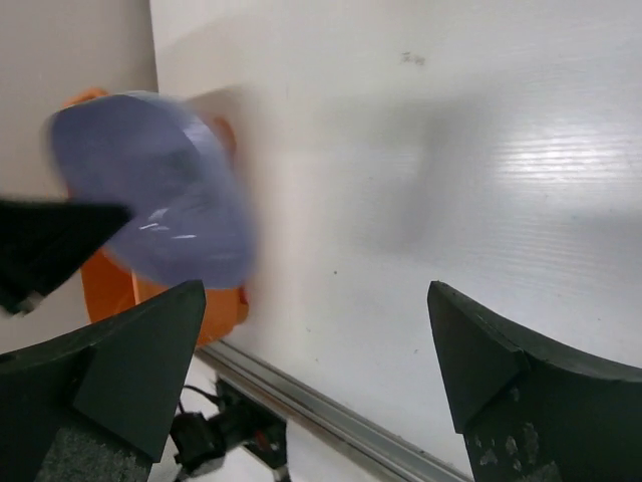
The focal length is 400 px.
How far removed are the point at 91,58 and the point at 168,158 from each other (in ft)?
1.985

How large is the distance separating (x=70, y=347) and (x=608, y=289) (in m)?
0.307

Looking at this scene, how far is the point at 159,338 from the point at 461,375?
0.086 metres

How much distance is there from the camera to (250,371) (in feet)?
2.111

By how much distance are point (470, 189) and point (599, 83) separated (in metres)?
0.110

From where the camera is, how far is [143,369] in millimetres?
101

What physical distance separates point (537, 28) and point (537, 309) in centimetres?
20.4

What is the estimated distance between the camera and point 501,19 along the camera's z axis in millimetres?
287

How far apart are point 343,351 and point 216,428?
0.275m

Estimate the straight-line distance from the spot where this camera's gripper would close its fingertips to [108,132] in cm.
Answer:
18.9

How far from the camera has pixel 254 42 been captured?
493mm

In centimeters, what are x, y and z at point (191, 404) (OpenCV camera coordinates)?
(-29.6, 35.4, 83.5)

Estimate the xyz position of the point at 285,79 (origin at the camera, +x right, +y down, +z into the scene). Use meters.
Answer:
(-0.053, -0.187, 0.464)

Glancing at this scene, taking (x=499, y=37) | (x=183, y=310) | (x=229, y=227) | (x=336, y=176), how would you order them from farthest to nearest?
(x=336, y=176) > (x=499, y=37) > (x=229, y=227) > (x=183, y=310)

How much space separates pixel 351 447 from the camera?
1.627 ft

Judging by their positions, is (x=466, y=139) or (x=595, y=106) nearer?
(x=595, y=106)

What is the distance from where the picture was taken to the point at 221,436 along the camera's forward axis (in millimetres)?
591

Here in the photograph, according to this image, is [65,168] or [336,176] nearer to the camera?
[65,168]

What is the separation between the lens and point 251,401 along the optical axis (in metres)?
0.635

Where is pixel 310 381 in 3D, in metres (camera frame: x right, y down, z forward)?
(-0.026, 0.192, 0.527)

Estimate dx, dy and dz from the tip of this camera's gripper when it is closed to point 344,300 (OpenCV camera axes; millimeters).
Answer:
(23, 53, 304)

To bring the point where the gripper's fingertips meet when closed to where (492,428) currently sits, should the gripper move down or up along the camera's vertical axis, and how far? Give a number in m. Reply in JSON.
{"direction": "down", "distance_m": 0.025}

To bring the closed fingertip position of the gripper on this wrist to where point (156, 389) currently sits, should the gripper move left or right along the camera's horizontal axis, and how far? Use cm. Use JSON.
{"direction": "left", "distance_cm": 4.2}

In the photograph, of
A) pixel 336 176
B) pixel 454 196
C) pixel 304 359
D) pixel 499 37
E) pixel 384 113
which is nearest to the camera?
pixel 499 37

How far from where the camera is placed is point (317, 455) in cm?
53.1

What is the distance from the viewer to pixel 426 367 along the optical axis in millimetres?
386

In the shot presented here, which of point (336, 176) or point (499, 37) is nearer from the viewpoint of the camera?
point (499, 37)
